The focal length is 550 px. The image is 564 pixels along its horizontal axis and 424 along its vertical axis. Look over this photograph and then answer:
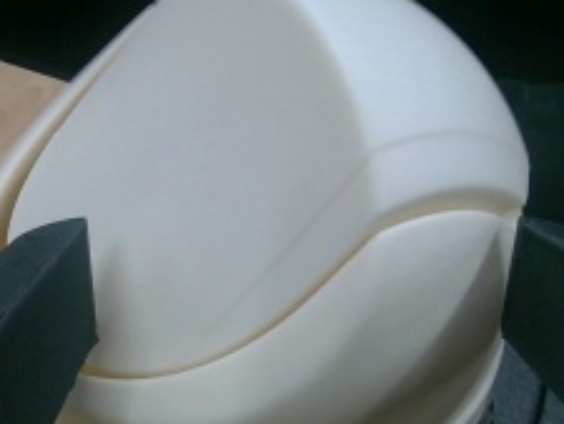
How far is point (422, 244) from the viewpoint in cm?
9.5

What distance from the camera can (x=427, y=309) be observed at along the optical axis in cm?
8.6

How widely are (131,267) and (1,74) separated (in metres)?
0.395

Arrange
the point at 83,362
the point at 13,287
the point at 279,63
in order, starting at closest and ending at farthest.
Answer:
the point at 13,287
the point at 83,362
the point at 279,63

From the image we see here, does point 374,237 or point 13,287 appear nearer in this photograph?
point 13,287

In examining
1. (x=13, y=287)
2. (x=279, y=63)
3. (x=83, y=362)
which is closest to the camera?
(x=13, y=287)

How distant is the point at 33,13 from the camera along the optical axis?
3.851 feet

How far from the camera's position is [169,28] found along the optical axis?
12.9 centimetres

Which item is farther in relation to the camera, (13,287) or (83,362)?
(83,362)

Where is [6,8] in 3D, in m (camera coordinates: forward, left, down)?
(1.193, 0.628, -0.462)

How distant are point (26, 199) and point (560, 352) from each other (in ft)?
0.396

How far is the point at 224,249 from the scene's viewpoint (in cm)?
10.0

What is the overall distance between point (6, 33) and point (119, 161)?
1.338 meters

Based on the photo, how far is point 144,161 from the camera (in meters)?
0.121

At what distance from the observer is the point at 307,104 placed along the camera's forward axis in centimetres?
10.5

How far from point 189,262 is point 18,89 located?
37.6cm

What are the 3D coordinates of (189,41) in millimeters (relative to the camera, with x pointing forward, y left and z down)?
(125, 22, -39)

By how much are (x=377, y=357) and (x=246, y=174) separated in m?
0.042

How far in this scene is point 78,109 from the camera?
5.47 inches

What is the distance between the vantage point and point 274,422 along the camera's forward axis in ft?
0.304

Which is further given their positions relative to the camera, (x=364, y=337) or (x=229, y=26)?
(x=229, y=26)

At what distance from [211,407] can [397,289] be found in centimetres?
3.7

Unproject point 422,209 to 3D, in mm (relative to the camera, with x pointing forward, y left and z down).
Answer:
(95, -24, 0)
